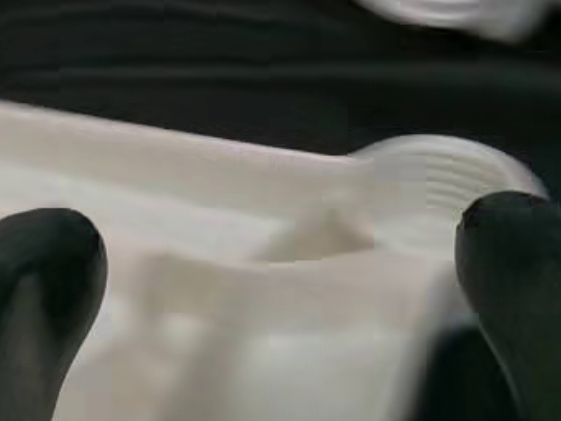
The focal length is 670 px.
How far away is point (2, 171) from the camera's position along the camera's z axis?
10.81 inches

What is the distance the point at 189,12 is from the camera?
385 millimetres

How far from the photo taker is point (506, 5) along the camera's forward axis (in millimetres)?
306

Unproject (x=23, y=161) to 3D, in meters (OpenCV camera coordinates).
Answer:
(-0.111, -0.021, 0.275)

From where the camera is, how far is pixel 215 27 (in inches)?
14.41

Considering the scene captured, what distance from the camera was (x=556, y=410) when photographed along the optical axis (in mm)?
80

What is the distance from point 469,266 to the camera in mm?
100

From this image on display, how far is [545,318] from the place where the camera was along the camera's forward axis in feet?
0.268

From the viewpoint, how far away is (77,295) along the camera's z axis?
0.288 feet

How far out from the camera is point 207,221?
0.226 m

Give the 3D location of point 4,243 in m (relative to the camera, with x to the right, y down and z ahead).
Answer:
(-0.034, 0.004, 0.079)

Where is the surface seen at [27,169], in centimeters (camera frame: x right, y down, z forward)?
(-10.9, -1.8, 27.4)
